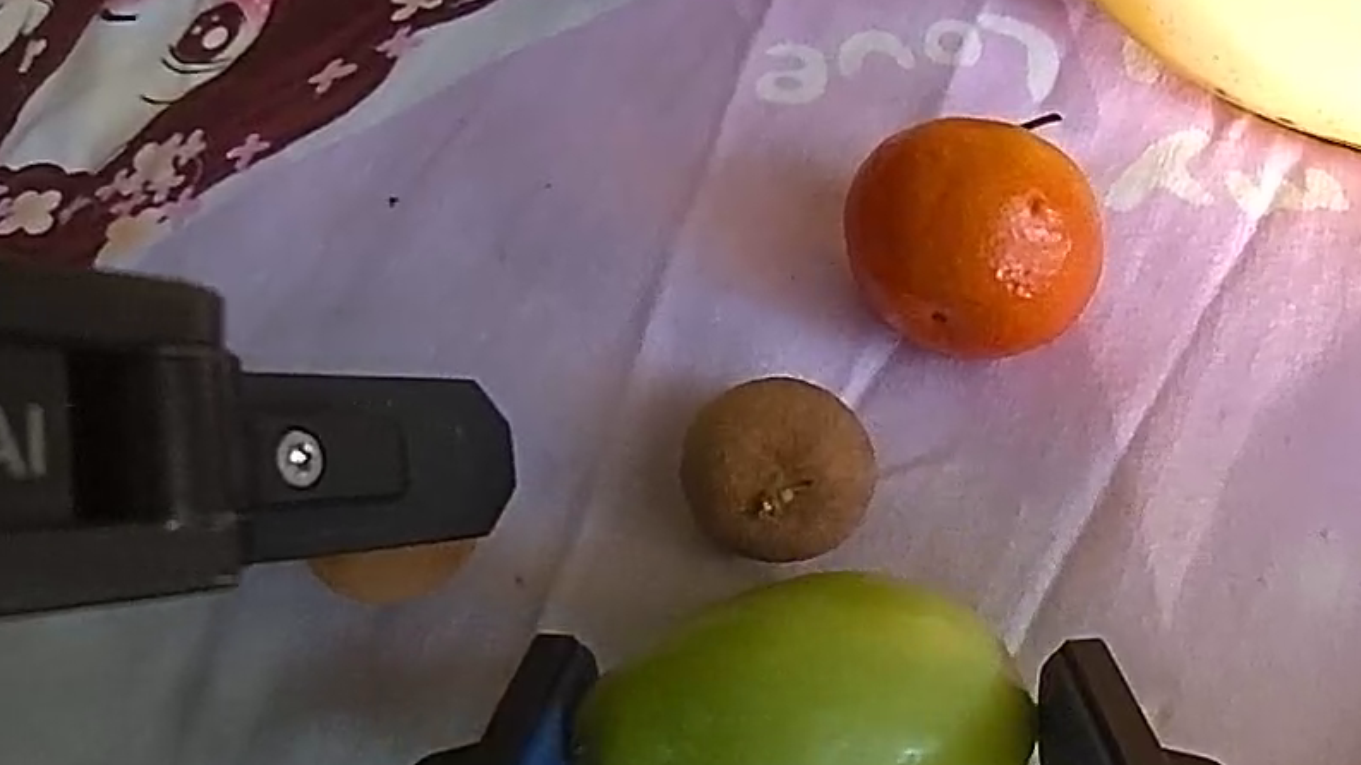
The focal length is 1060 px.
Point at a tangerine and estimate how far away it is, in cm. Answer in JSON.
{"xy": [973, 228], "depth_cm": 14.0}
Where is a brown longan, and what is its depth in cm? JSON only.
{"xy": [773, 453], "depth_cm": 13.6}
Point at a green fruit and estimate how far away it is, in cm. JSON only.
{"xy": [821, 731], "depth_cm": 9.6}
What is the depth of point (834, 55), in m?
0.189
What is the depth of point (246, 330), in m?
0.173
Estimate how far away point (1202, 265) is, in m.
0.165
